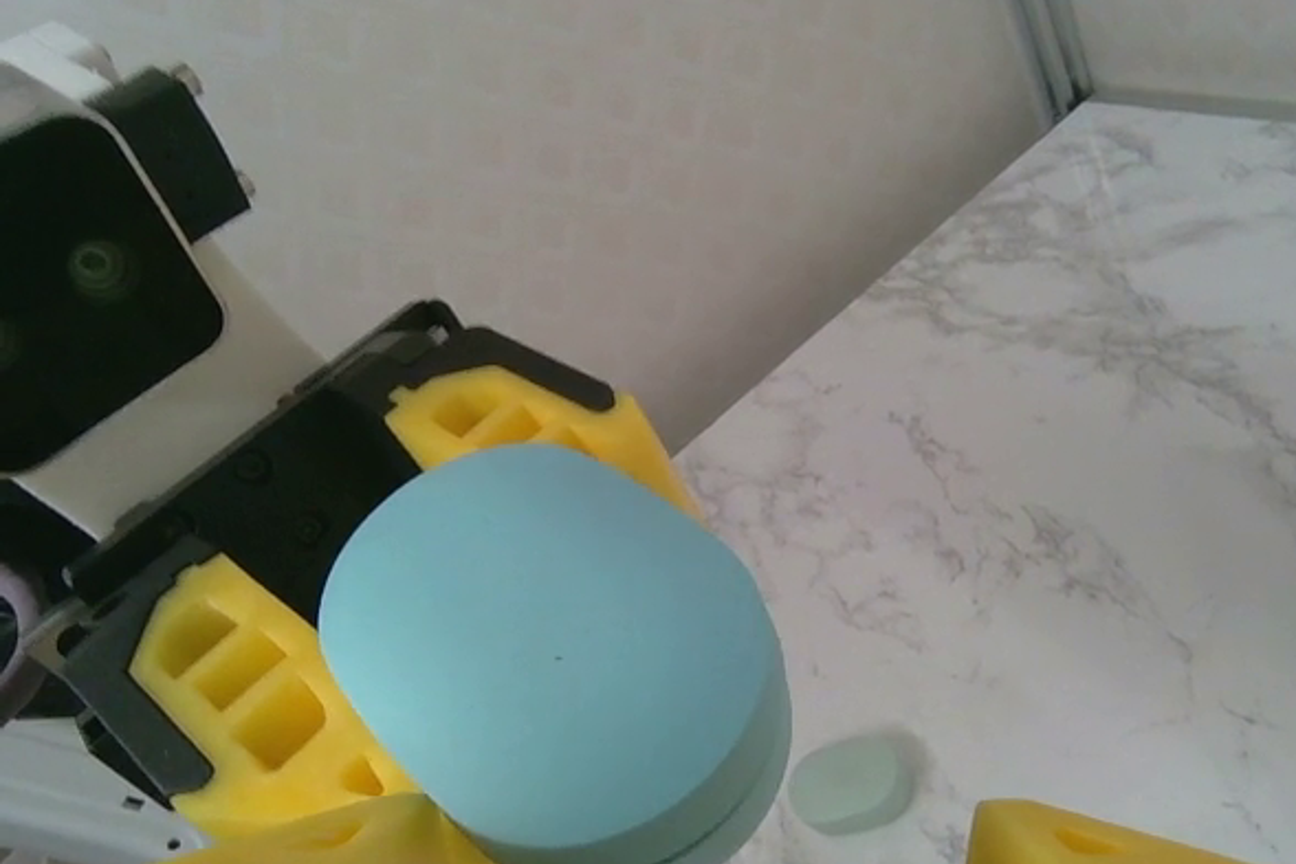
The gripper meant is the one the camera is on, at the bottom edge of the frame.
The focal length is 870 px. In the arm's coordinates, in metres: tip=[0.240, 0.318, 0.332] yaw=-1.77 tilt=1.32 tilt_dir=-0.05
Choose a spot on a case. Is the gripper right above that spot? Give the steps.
Case: pixel (553, 662)
Going straight down, the gripper lands at: (708, 833)
Offset right in the image ≈ -0.004 m
Offset up in the image ≈ 0.008 m
Image right, in the arm's axes = (cos(yaw), sin(yaw)) = (cos(-1.77), sin(-1.77)) = (-0.198, -0.980)
Image up, in the arm's axes = (-sin(yaw), cos(yaw)) = (0.980, -0.198)
Move = offset right × image right + offset up × image up = -0.004 × (-0.198, -0.980) + 0.008 × (0.980, -0.198) = (0.009, 0.002) m
Goal = tip + move = (0.240, 0.318) + (0.009, 0.002) = (0.249, 0.320) m
Distance to move = √(0.009² + 0.002²) = 0.009 m
Lined up (within 0.02 m)? 0.009 < 0.02, so yes
